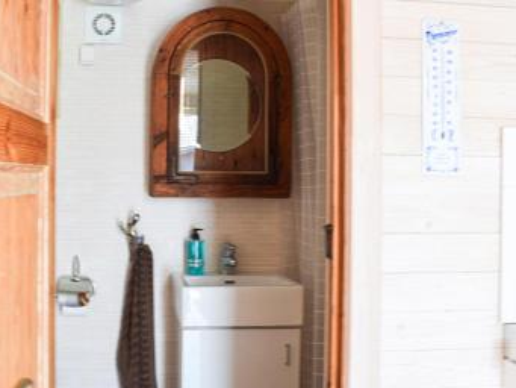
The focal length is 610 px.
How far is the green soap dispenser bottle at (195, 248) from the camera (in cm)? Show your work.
Edge pixels: (194, 227), (194, 275)
Real span ≈ 22.4 cm
Apparent span = 275 − 227 = 48 px
Depth = focal length × real span ÷ apparent span = 610 × 22.4 ÷ 48 = 284.7 cm
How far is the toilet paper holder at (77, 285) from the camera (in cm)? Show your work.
Edge pixels: (75, 255), (75, 308)
Real span ≈ 23.8 cm
Apparent span = 308 − 255 = 53 px
Depth = focal length × real span ÷ apparent span = 610 × 23.8 ÷ 53 = 273.9 cm
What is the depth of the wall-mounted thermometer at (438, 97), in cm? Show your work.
Edge pixels: (441, 21), (440, 173)
Real span ≈ 39.5 cm
Apparent span = √((441 − 440)² + (173 − 21)²) = 152 px
Depth = focal length × real span ÷ apparent span = 610 × 39.5 ÷ 152 = 158.5 cm
